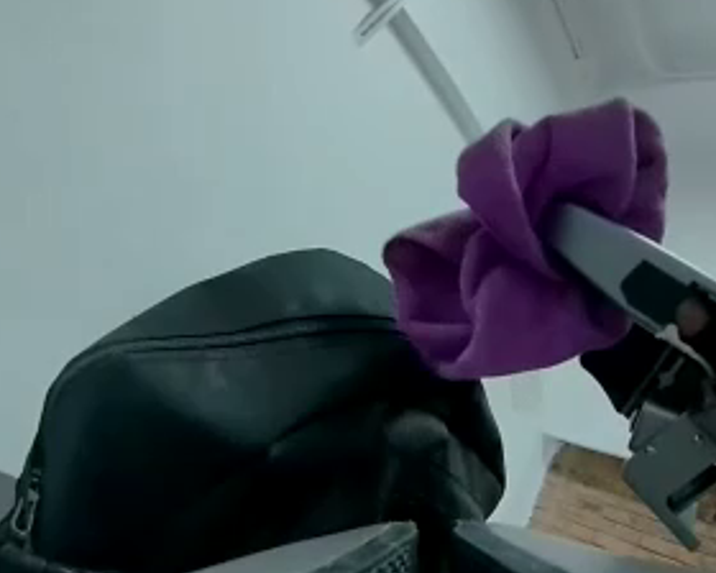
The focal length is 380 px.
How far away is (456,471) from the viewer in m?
0.254

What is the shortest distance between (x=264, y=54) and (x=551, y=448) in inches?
67.48

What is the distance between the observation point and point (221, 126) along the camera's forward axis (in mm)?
776

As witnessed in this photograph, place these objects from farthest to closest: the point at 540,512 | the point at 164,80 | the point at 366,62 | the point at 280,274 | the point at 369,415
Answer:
the point at 540,512, the point at 366,62, the point at 164,80, the point at 280,274, the point at 369,415

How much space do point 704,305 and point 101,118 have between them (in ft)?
2.798

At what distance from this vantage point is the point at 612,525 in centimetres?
110.1

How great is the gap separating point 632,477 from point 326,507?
147mm

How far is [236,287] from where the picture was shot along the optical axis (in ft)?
0.685

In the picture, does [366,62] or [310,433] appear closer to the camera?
[310,433]

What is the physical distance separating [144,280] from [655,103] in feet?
7.565

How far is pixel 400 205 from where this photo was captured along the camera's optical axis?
107.9cm

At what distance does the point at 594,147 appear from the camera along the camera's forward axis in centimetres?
14.4

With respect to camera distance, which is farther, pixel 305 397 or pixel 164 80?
pixel 164 80

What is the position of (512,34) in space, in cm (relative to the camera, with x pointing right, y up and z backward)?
(55.3, 99.4, -130.4)

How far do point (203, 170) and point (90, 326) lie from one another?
358 millimetres

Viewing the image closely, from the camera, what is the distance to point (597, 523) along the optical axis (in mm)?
1147

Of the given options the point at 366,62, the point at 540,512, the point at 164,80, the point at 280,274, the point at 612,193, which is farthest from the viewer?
the point at 540,512

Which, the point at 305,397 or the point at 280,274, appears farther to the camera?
the point at 280,274

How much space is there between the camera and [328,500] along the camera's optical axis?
15.6 cm

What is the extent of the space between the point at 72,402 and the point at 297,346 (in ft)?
0.368

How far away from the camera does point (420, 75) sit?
110.4 cm

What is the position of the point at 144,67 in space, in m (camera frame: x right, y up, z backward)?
(-0.412, 0.417, -0.674)

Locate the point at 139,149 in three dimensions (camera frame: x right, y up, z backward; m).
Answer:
(-0.407, 0.257, -0.685)
